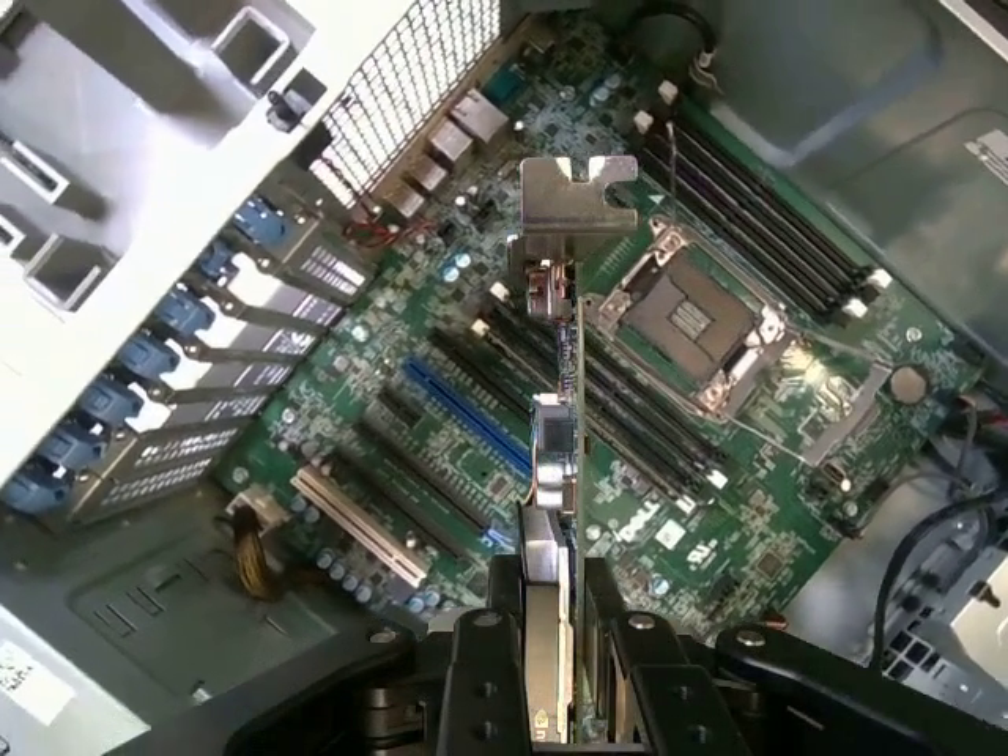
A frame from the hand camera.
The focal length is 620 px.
From the motherboard at column 767, row 378, how far is the processor chip at column 695, row 322 in cm?
5.0

The processor chip at column 695, row 322 less wide than 8 cm? Yes or no?
yes

